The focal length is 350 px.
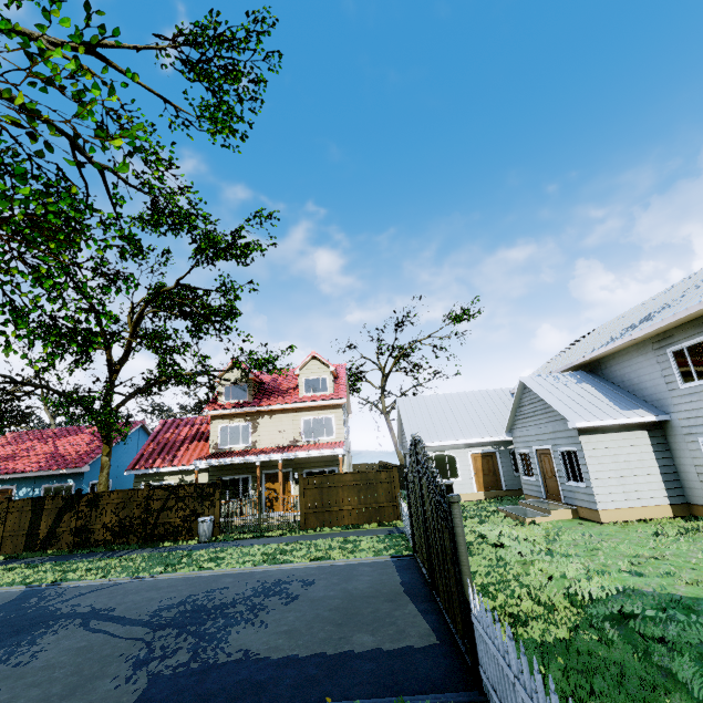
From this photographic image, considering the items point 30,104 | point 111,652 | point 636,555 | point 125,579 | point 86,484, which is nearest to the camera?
point 30,104

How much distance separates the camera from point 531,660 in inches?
203

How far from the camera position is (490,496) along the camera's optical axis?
65.4ft

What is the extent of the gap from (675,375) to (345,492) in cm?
1331

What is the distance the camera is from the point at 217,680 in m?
5.42

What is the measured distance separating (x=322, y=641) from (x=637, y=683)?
15.1 feet

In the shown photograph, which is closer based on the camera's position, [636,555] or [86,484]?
[636,555]

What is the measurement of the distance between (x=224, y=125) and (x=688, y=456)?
71.5 ft

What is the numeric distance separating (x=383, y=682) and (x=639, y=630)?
12.7ft

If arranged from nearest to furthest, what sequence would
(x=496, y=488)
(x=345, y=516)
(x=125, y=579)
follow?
(x=125, y=579)
(x=345, y=516)
(x=496, y=488)

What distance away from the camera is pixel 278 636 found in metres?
6.66

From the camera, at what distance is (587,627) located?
5.75m

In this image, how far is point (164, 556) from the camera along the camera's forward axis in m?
13.3

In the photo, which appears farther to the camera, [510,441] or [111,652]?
[510,441]

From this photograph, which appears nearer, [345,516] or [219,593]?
[219,593]

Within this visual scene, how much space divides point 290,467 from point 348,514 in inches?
221

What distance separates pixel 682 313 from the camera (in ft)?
36.0

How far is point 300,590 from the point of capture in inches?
352

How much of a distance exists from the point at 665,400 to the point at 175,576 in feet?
58.0

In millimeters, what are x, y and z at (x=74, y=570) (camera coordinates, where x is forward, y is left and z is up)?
(12576, 9855, -7831)

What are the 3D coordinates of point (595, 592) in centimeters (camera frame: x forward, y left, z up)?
(680, -469, -465)

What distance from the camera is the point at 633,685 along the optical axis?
4.29 metres

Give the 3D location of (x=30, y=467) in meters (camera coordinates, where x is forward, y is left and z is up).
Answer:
(21.40, 19.44, -7.08)
